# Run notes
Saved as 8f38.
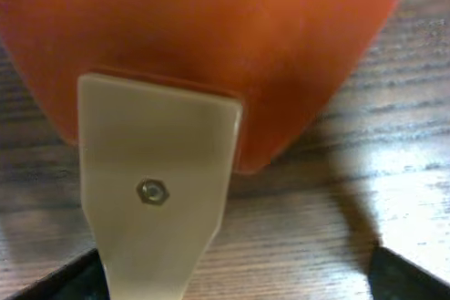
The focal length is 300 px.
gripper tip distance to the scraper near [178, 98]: 2.3 in
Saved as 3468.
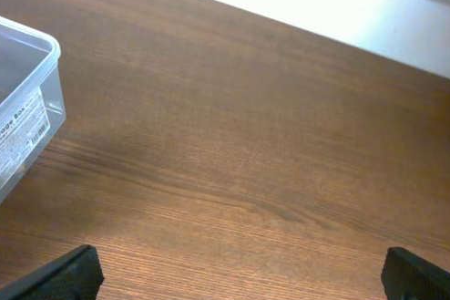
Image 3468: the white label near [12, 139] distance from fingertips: 9.6 in
